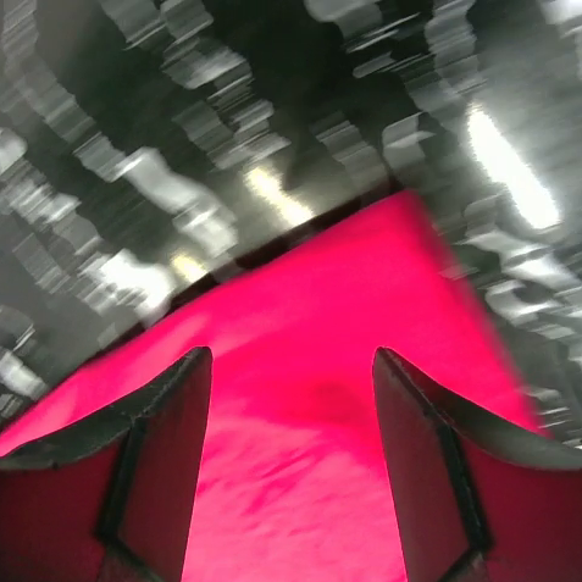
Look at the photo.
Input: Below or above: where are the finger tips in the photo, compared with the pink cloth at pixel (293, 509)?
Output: above
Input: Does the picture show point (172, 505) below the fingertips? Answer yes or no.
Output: yes
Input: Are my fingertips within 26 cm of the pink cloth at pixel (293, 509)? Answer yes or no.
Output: yes
